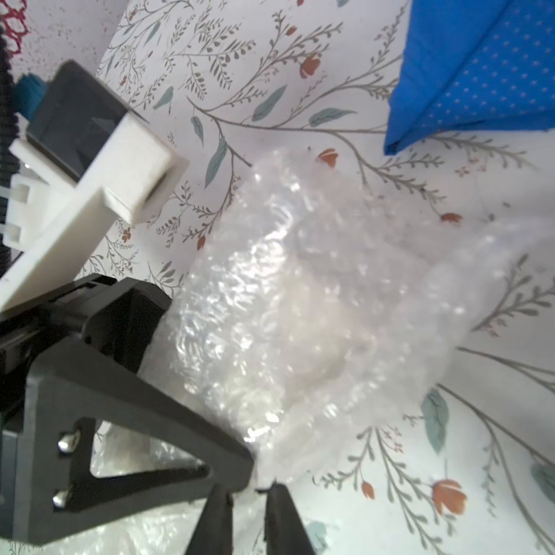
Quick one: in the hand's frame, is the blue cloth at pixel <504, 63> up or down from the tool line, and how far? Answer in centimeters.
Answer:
Up 10.6 centimeters.
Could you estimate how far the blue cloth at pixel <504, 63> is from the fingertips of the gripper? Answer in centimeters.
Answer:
17.4 centimeters.
